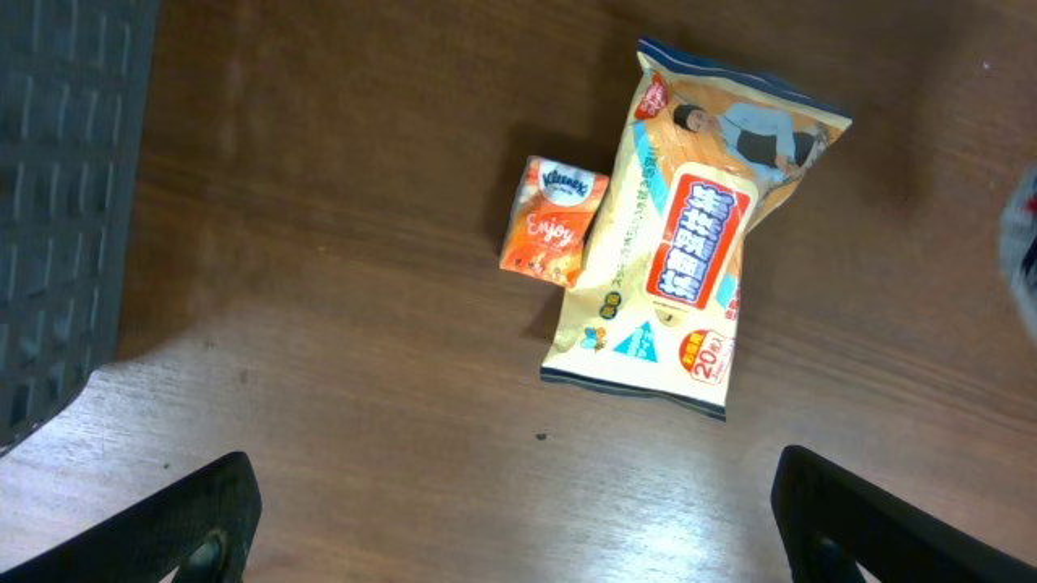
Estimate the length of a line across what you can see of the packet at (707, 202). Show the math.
Physical size ≈ 20.9 cm
Endpoints: (650, 394), (747, 73)
Size in pixels = √((747 − 650)² + (394 − 73)²) = 335 px
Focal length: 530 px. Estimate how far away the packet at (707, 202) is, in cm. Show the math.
Depth = focal length × physical size ÷ size in pixels = 530 × 20.9 ÷ 335 = 33.1 cm
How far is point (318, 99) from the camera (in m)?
0.331
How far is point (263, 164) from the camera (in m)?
0.337
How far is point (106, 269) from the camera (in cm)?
31.6
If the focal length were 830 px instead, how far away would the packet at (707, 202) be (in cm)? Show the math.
Depth = focal length × physical size ÷ size in pixels = 830 × 20.9 ÷ 335 = 51.8 cm
